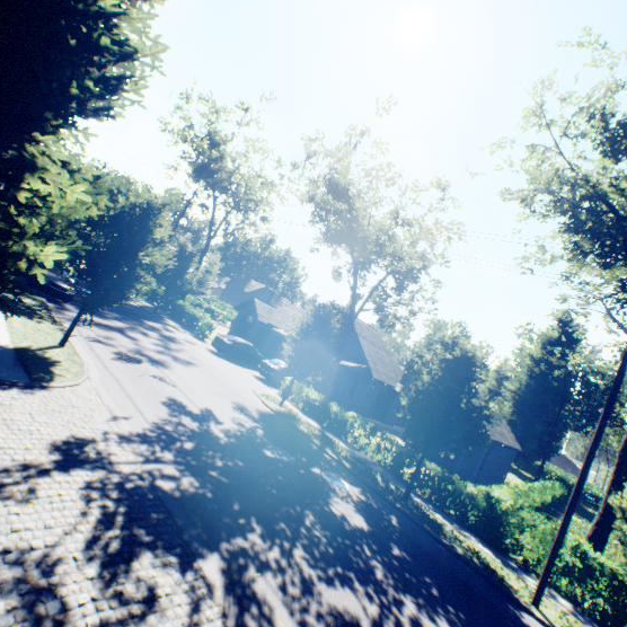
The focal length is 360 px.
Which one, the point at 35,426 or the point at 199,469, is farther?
the point at 199,469

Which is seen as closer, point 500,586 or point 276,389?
point 500,586

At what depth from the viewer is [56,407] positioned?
29.5ft

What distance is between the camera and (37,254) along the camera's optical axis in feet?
27.0

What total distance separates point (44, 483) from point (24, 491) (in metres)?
0.36

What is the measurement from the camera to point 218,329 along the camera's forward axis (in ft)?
144

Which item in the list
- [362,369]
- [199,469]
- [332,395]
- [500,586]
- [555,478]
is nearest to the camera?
[199,469]

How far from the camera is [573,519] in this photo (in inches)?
1207

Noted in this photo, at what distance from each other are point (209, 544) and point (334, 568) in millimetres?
2871

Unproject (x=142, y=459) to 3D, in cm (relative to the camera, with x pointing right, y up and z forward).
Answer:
(-386, -329, 860)

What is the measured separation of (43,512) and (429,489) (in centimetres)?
1571

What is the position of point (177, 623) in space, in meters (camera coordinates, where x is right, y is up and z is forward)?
(-1.78, -4.08, 5.09)

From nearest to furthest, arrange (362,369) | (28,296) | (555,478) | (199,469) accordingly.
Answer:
(199,469)
(28,296)
(362,369)
(555,478)

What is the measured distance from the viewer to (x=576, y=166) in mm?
15341

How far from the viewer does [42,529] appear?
18.2 feet

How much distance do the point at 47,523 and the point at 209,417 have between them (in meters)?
7.67

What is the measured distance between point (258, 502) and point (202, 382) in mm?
9222

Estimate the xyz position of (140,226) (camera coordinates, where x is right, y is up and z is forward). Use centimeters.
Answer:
(-599, 308, 1273)

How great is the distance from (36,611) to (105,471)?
10.1ft

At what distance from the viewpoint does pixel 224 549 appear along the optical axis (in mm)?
6968

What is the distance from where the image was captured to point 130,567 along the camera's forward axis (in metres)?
5.56

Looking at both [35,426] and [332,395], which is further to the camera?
[332,395]

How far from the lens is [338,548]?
8876 millimetres
